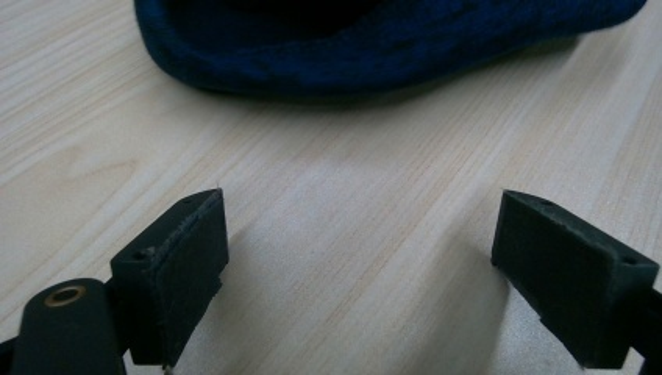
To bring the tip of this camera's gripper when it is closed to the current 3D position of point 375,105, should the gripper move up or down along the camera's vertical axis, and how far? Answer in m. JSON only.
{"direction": "up", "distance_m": 0.041}

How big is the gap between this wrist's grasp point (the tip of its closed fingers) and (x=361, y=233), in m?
0.008

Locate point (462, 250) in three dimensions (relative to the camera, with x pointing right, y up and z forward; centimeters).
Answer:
(4.3, -2.1, 11.0)

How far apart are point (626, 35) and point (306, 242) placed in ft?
0.586

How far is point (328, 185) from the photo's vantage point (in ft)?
0.397

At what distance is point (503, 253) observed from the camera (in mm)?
90

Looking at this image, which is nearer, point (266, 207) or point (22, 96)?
point (266, 207)

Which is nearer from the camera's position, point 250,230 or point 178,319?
point 178,319

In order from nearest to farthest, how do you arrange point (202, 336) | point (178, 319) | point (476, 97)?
point (178, 319)
point (202, 336)
point (476, 97)

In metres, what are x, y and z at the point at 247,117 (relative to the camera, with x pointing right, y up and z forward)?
(-0.033, 0.028, 0.134)

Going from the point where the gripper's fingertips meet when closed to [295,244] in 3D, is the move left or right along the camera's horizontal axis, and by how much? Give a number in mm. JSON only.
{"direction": "left", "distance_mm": 21}

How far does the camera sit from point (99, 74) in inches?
5.69

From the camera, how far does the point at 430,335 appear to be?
9.9cm

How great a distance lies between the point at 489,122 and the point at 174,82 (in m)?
0.131

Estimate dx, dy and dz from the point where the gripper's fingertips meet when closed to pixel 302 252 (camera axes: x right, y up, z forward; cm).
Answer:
(-1.9, -1.3, -0.4)

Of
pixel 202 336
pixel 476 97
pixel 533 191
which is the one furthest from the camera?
pixel 476 97

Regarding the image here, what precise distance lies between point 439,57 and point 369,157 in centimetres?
4.6

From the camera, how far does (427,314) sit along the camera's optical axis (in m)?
0.101

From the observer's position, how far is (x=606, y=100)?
140mm

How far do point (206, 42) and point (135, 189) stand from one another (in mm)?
65

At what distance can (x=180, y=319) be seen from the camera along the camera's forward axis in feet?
0.223

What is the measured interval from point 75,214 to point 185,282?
0.074 meters

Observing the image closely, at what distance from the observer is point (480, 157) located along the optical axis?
0.127 m

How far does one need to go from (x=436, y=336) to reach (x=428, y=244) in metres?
0.028

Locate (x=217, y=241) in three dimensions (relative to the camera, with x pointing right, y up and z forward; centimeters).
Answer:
(-2.8, -1.3, 8.5)

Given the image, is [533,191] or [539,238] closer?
[539,238]

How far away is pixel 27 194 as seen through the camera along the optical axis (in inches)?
4.67
